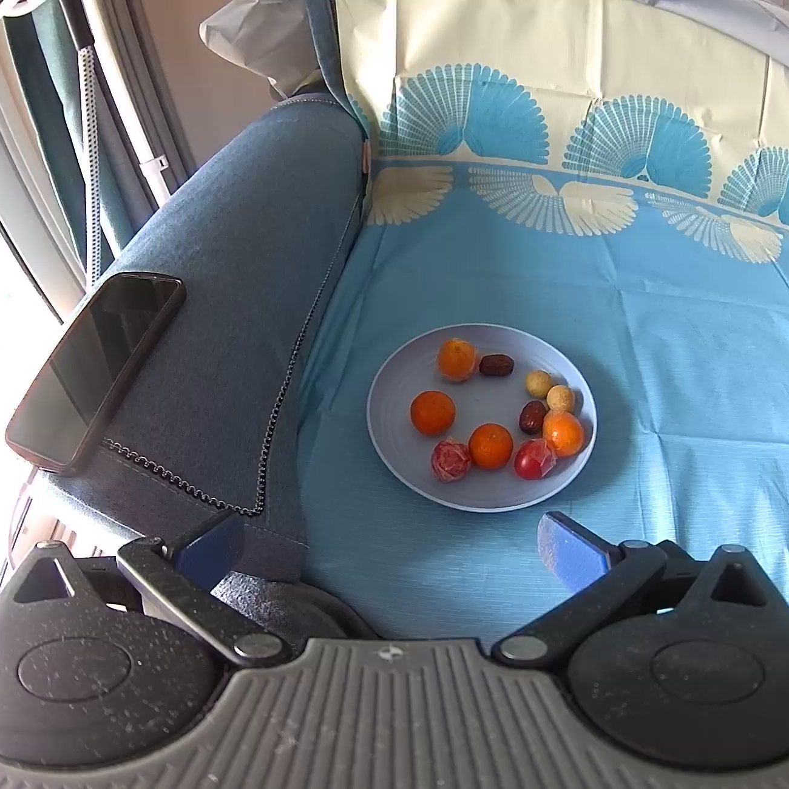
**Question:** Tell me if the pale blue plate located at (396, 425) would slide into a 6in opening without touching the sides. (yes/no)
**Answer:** no

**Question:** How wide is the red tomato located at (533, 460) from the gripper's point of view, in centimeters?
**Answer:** Around 3.5cm, I'd say.

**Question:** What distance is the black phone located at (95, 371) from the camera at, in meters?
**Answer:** Estimated at 0.244m.

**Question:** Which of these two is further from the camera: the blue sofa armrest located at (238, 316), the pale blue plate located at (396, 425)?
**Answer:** Looks like the pale blue plate.

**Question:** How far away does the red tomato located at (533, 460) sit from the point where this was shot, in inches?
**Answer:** 13.3in, roughly.

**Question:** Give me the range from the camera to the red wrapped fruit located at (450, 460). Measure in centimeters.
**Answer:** 34.4cm, roughly.

